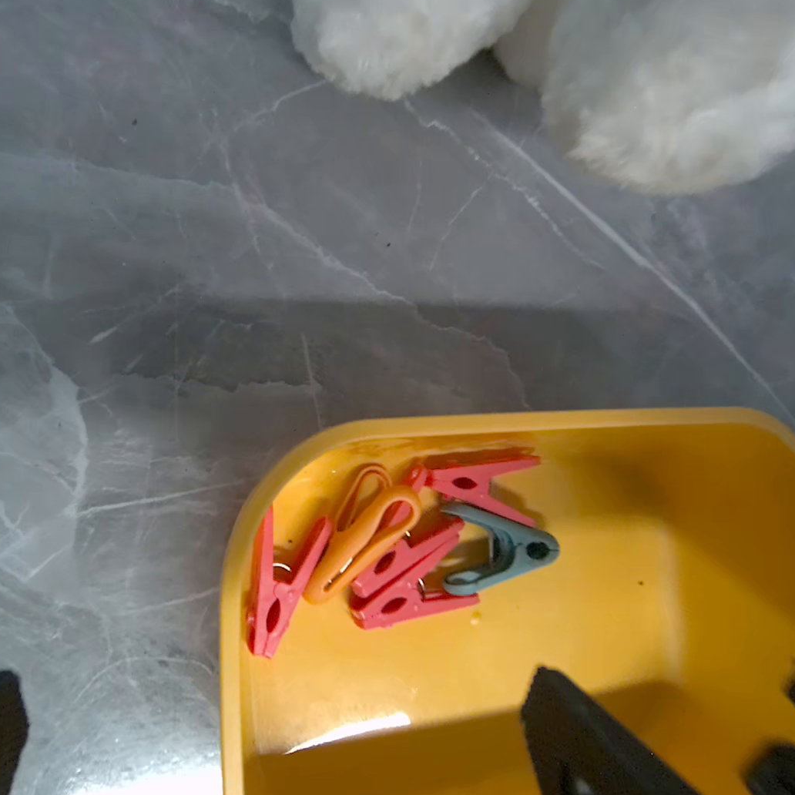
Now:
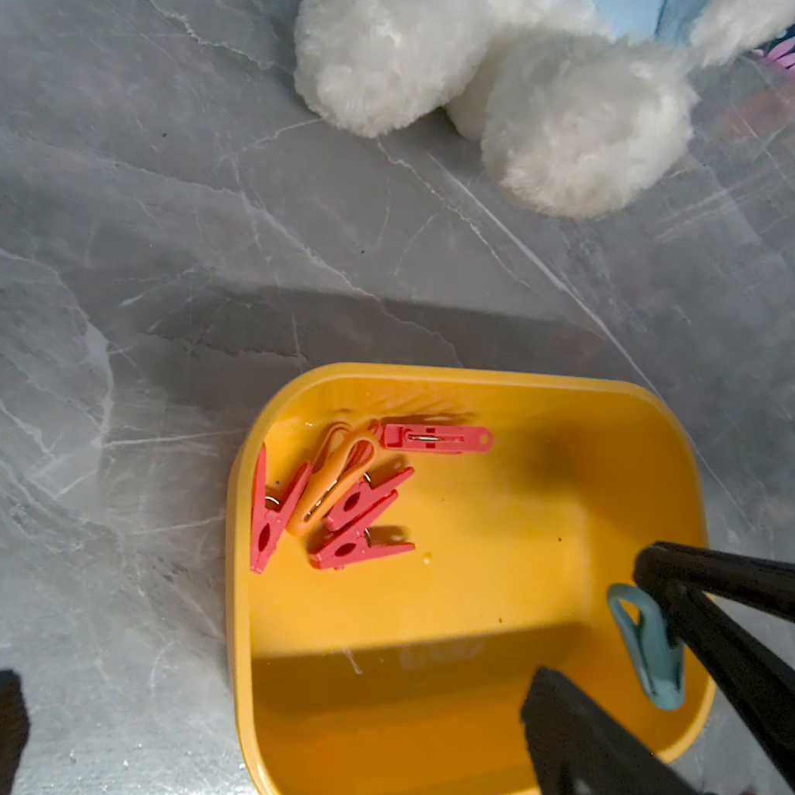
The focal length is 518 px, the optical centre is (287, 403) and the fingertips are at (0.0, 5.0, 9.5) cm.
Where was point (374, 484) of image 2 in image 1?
[414, 541]
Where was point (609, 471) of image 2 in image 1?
[709, 501]
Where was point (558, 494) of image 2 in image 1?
[640, 529]
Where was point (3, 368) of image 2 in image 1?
out of view
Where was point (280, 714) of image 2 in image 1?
out of view
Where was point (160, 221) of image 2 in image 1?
[134, 232]
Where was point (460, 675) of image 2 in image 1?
[518, 753]
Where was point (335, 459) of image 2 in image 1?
[364, 520]
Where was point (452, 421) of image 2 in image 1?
[507, 455]
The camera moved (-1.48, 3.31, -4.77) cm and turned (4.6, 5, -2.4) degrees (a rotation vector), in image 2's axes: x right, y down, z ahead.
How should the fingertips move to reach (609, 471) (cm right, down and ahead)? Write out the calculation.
Match in image 1: (709, 501)
Lens distortion: small
With the camera's turn undone = (709, 501) rotated by (-4.6, -5, 2.4) degrees = (641, 553)
Disparity in y = 553 - 471 = 82 px
Pixels from centre = 553 - 403 = 150 px
Depth = (focal length * move down - pixels from centre * move ahead) / disparity = (518 * 3.31 - 150 * (-4.77)) / 82 = (1714.58 - (-715.5)) / 82 = 2430.08 / 82 = 29.6 cm
Right of the camera: about 18.6 cm
Down from the camera: about 3.6 cm
From the fingertips = (right, down, depth) - fingertips = (18.6, 3.6, 29.6) - (0.0, 5.0, 9.5) = (18.6, -1.4, 20.1) cm
Would the fingertips close on that exact spot? no
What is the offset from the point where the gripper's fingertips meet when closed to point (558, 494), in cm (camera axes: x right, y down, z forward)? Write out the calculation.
Match in image 1: (640, 529)
Lens distortion: small
With the camera's turn undone = (640, 529) rotated by (-4.6, -5, 2.4) degrees = (578, 579)
Disparity in y = 579 - 494 = 85 px
Pixels from centre = 579 - 403 = 176 px
Depth = (focal length * move down - pixels from centre * move ahead) / disparity = (518 * 3.31 - 176 * (-4.77)) / 85 = (1714.58 - (-839.52)) / 85 = 2554.1 / 85 = 30.0 cm
Right of the camera: about 15.8 cm
Down from the camera: about 5.0 cm
From the fingertips = (right, down, depth) - fingertips = (15.8, 5.0, 30.0) - (0.0, 5.0, 9.5) = (15.8, 0.0, 20.5) cm
Would the fingertips close on that exact spot? no
